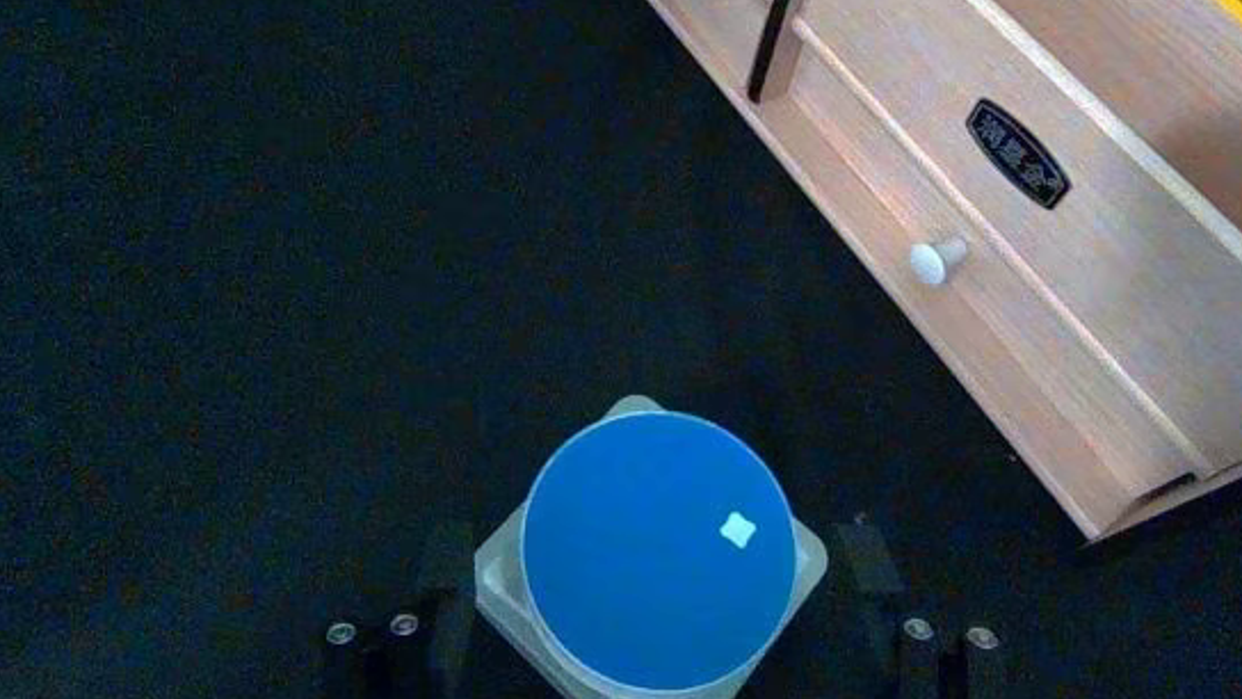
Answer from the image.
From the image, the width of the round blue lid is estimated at 51 millimeters.
